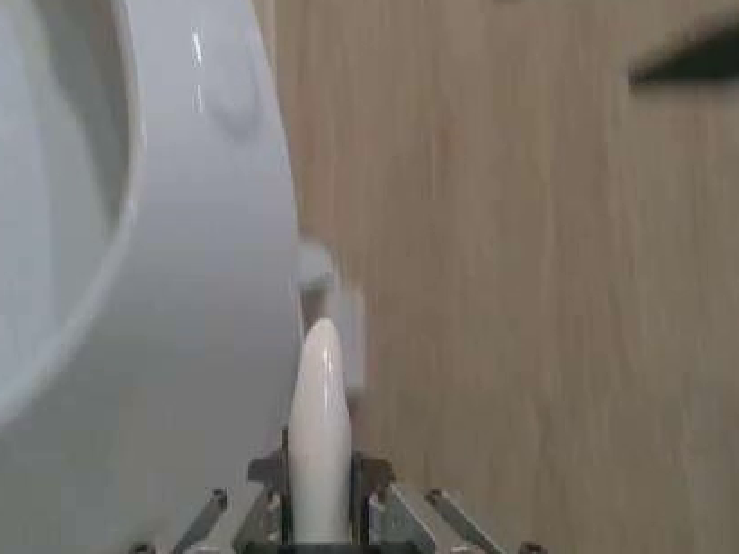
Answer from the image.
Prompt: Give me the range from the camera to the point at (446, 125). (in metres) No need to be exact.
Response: 0.61 m

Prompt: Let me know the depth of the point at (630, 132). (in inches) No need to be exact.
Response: 19 in

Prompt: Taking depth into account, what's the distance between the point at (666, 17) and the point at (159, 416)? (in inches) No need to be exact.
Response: 17 in

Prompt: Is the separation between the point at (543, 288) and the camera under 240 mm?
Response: no

